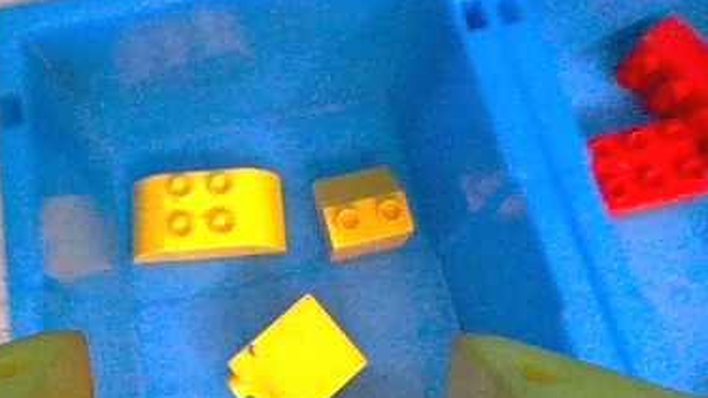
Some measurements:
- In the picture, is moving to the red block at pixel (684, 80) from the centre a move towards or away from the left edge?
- away from
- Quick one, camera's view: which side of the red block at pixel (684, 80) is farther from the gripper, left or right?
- right
